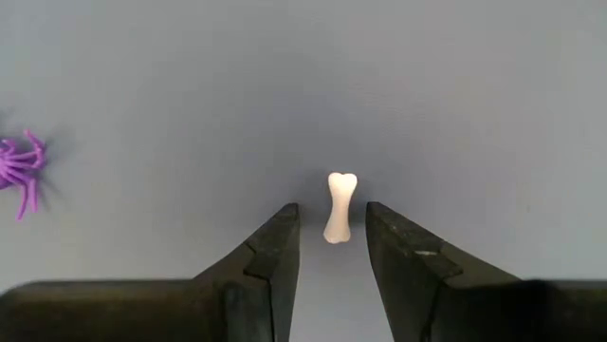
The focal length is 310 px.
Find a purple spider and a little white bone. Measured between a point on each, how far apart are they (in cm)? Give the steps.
Purple spider: at (19, 171), depth ≈ 9.9 cm
Little white bone: at (339, 206), depth ≈ 10.6 cm
Difference in the image plane ≈ 10.5 cm
Depth difference = 10.6 − 9.9 = 0.7 cm
Total distance = √(difference in the image plane² + depth difference²) = √(10.5² + 0.7²) = 10.5 cm
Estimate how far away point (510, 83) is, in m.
0.098
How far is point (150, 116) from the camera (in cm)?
9.7
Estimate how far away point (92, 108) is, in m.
0.096
